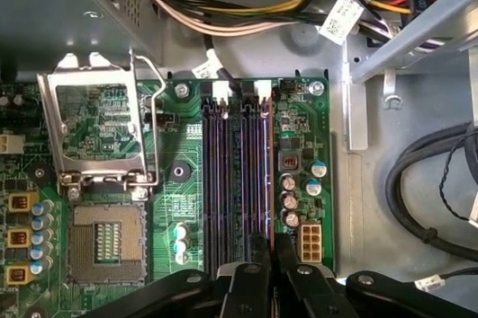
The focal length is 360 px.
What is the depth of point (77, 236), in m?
0.184
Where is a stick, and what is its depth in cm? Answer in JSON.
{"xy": [271, 175], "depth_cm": 17.7}
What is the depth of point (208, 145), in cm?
18.4
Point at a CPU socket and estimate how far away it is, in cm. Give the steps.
Pixel: (105, 242)
Endpoints: (68, 243), (145, 243)
Span in the image = 145 − 68 = 77 px
Physical span ≈ 4.0 cm
Depth = focal length × physical span ÷ span in the image = 360 × 4.0 ÷ 77 = 18.7 cm
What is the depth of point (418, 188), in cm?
20.1
